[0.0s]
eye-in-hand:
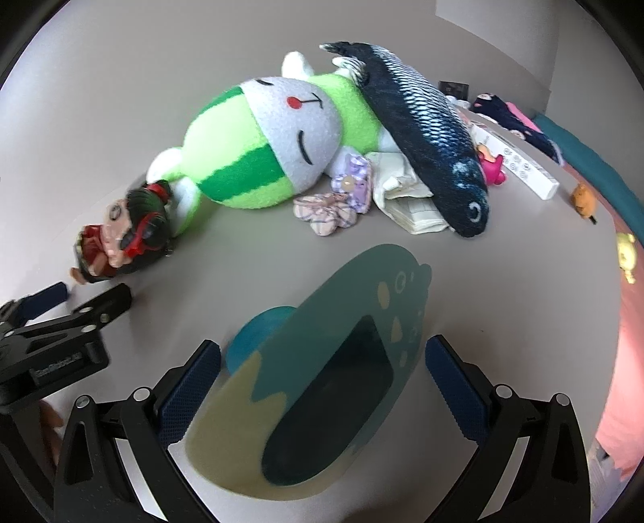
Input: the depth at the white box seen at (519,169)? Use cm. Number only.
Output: 20.7
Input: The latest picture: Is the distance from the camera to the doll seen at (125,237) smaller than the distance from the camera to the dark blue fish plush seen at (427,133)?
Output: yes
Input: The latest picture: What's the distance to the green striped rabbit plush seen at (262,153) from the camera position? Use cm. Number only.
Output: 14.6
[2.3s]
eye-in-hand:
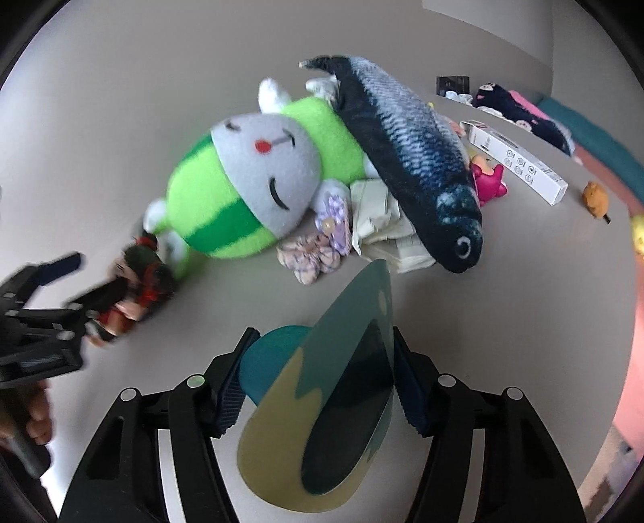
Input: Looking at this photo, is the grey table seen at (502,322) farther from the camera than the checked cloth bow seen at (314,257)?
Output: no
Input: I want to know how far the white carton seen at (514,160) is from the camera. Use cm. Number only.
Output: 19.2
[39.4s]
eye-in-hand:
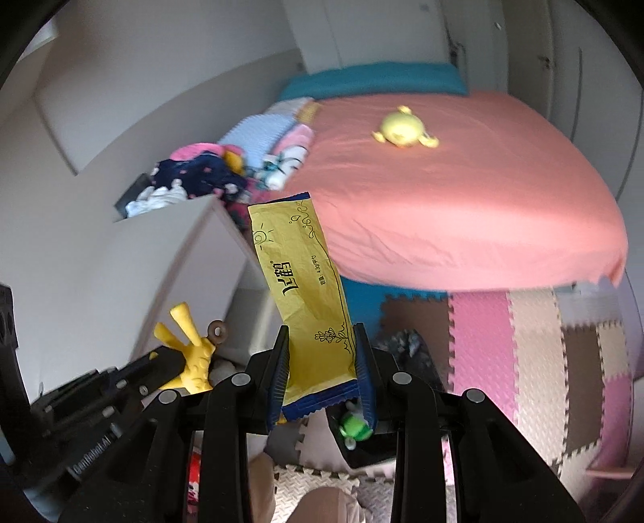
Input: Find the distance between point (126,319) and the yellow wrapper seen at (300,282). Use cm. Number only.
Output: 33.7
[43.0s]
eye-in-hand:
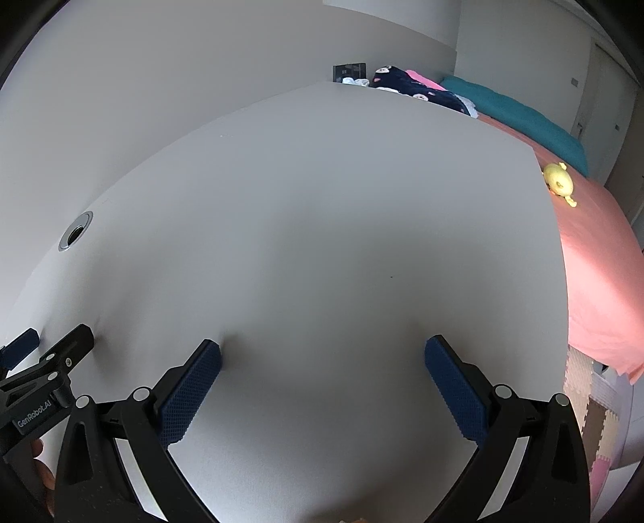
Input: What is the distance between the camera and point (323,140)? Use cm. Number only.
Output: 23.4
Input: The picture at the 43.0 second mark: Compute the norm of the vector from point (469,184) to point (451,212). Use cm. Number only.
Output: 5.8
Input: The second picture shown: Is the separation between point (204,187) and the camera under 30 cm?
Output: yes
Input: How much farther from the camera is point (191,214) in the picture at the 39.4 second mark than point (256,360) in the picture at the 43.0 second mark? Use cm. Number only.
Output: 29.0
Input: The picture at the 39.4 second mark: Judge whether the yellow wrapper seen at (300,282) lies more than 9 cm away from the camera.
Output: yes
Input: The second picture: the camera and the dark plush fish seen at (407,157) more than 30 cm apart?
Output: no
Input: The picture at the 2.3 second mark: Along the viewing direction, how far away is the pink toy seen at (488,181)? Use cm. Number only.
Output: 16.2
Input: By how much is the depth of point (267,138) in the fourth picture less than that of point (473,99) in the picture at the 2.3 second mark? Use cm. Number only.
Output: 20.9
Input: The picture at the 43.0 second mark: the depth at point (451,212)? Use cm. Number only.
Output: 16.5
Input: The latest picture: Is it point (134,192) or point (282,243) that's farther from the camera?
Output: point (134,192)
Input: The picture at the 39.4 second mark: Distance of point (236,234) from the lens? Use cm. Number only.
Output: 48.7
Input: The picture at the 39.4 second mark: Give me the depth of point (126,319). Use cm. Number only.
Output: 28.7
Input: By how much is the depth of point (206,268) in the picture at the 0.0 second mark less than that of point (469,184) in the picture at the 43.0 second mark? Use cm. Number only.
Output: 4.3
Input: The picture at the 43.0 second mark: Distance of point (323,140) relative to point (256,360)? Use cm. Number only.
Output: 22.2
